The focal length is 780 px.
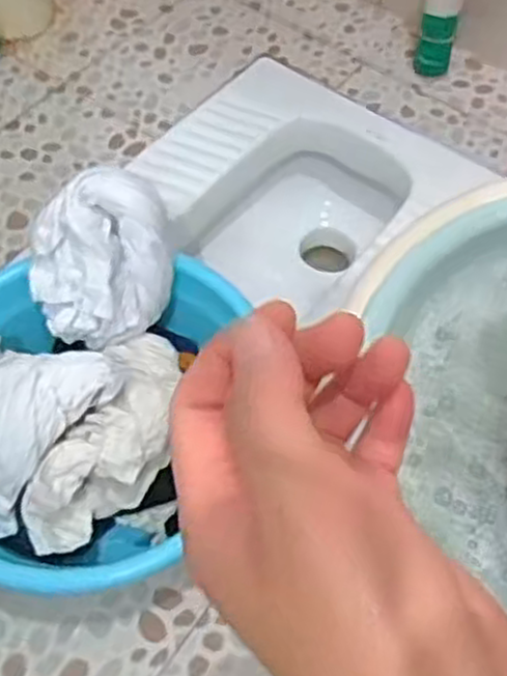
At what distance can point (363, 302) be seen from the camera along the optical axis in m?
0.52

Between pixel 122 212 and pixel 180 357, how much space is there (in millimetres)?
177

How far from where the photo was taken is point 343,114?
1.05m

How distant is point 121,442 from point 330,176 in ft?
2.02

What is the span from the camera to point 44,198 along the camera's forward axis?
98.3cm

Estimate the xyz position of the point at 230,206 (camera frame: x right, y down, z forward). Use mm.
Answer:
(-29, -177, 1060)

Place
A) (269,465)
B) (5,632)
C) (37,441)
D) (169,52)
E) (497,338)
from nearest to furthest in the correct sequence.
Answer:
(269,465) < (497,338) < (37,441) < (5,632) < (169,52)

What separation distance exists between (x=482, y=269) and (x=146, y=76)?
715 millimetres

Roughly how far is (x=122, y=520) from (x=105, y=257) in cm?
23.6

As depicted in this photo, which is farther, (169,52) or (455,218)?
(169,52)

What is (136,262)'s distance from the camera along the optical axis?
0.74 meters

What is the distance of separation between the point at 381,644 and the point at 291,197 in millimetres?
1050

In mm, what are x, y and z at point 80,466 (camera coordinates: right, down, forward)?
(-139, 104, 671)

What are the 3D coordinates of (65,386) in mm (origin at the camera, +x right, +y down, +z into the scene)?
(-152, 39, 673)

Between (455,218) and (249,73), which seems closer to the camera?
(455,218)

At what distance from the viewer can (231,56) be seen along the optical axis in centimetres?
115.1

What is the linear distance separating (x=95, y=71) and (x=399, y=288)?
0.74 metres

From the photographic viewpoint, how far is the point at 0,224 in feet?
3.17

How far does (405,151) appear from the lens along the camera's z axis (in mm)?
1014

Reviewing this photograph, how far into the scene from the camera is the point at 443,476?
0.48 m

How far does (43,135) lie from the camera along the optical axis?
1.05 m

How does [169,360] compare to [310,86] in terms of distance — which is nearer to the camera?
[169,360]

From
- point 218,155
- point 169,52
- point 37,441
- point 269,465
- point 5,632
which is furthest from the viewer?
point 169,52
